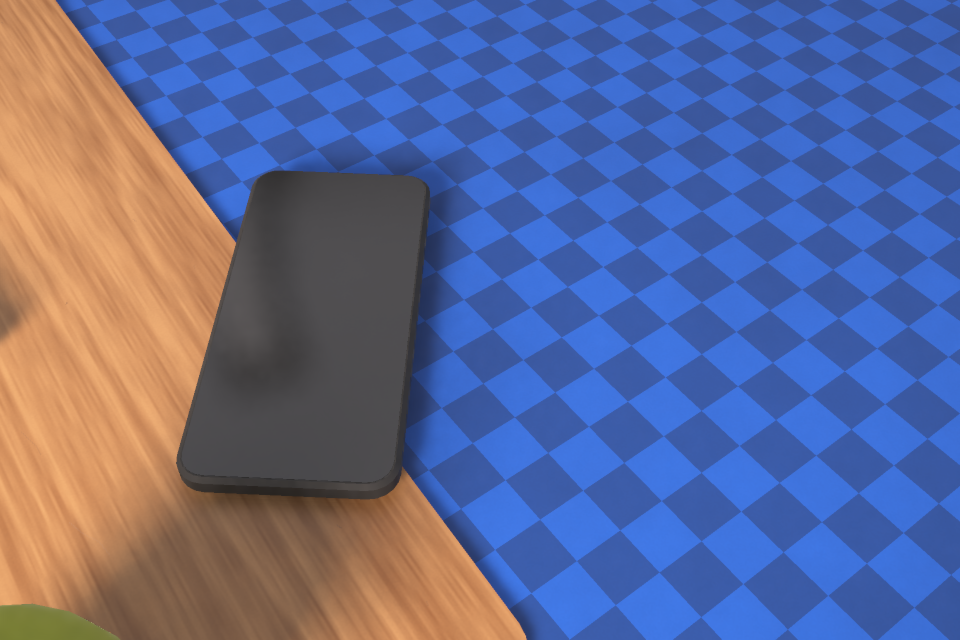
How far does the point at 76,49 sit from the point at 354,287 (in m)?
0.21

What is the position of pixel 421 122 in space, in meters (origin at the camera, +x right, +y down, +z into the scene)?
(-0.025, -0.086, 0.443)

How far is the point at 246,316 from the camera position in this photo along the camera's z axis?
35.5 cm

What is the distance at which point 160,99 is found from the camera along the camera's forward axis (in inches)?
17.73

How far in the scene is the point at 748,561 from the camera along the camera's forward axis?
30.8 centimetres

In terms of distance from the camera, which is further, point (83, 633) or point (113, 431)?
point (113, 431)

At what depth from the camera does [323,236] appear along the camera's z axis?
0.38 metres

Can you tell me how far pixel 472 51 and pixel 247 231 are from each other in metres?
0.16

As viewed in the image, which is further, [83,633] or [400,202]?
[400,202]

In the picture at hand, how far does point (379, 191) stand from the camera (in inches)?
15.65

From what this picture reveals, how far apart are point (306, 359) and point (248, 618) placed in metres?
0.09

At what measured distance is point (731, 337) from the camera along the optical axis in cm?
36.6

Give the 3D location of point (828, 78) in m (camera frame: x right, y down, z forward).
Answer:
(0.160, -0.111, 0.469)

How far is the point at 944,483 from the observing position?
327 millimetres

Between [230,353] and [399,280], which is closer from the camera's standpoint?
[230,353]

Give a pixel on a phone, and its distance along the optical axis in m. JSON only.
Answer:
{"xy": [312, 341], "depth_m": 0.348}

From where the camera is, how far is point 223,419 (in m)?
0.33

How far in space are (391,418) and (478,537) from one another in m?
0.05
